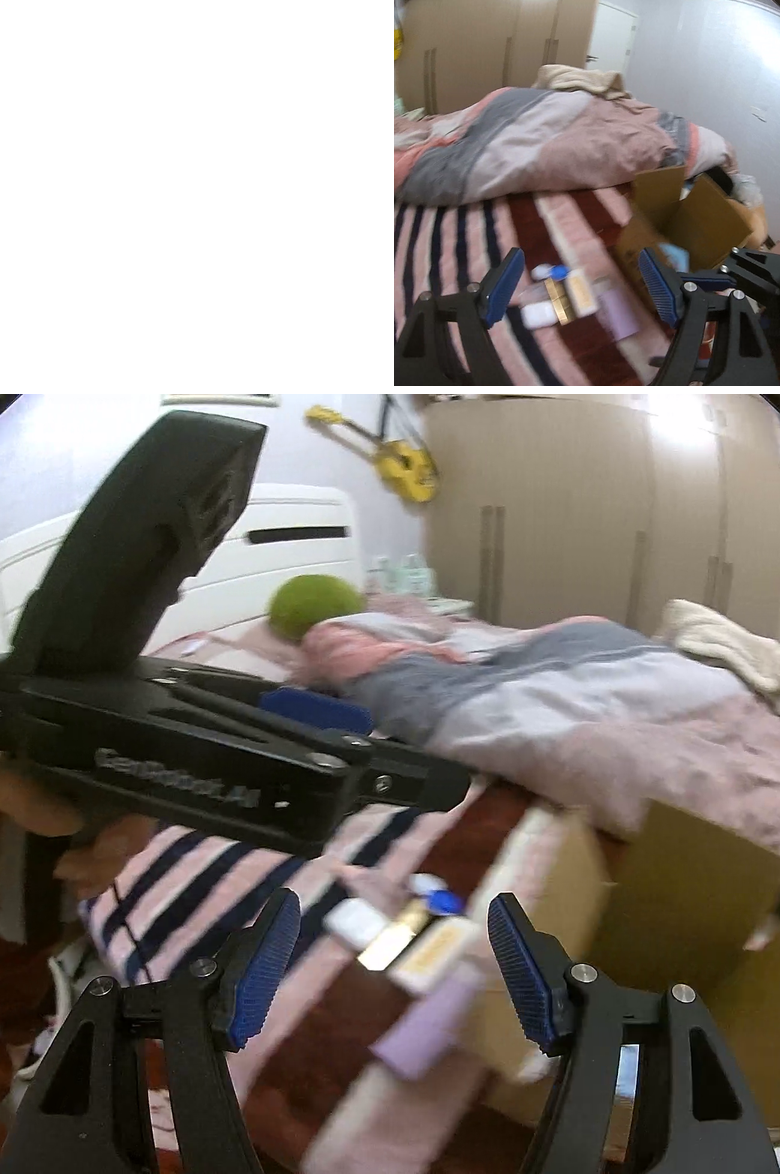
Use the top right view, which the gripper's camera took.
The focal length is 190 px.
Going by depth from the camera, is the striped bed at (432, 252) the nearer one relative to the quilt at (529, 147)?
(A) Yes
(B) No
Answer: A
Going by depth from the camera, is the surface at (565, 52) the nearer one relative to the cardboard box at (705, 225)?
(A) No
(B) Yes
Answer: A
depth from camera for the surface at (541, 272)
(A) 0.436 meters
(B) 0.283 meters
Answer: B
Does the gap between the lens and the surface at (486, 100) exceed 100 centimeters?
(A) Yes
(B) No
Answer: B
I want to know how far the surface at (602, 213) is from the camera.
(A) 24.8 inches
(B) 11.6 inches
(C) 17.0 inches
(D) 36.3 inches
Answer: C
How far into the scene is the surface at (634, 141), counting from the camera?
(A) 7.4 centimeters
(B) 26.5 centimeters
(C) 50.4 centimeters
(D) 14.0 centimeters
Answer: C
